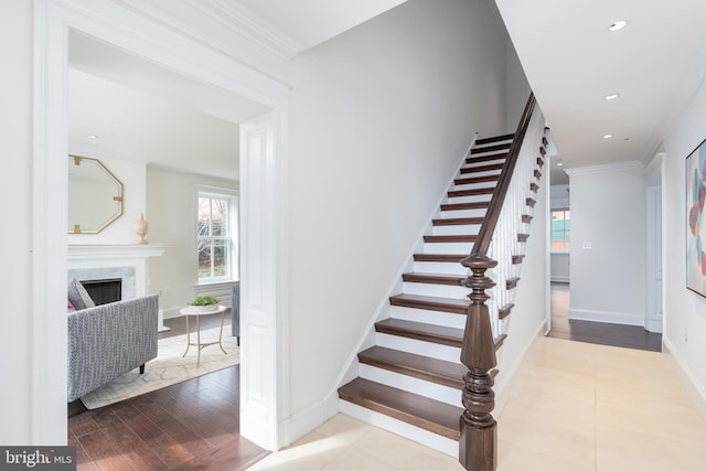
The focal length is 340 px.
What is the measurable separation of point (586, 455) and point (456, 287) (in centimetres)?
138

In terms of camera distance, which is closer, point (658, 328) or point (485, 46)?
point (658, 328)

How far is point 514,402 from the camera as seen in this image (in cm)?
250

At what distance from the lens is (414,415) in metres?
2.08

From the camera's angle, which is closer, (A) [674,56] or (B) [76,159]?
(A) [674,56]

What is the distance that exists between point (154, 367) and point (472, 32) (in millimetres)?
6044

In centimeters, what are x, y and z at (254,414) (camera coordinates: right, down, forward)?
(-61, 110, 211)

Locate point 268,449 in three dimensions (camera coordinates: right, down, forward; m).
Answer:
(-0.50, 1.26, 2.02)

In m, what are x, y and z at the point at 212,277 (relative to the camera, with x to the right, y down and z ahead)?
(-2.66, 0.79, 6.51)

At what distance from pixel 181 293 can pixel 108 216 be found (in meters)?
1.78

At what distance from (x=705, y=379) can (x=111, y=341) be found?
4356 millimetres

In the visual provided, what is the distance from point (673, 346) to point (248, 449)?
12.8ft

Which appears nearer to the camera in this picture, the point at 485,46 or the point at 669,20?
the point at 669,20

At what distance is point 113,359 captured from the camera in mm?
2742

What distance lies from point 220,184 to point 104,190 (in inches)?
81.5

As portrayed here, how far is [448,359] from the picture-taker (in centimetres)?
246

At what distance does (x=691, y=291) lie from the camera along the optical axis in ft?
8.71

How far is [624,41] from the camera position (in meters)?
2.09

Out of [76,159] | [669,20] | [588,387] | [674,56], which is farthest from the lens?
[76,159]

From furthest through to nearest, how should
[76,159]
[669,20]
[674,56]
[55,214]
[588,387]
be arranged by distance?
[76,159] → [588,387] → [674,56] → [669,20] → [55,214]

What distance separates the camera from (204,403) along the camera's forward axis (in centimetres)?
263

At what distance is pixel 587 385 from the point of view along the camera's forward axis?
9.12 feet

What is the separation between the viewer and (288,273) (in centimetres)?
208
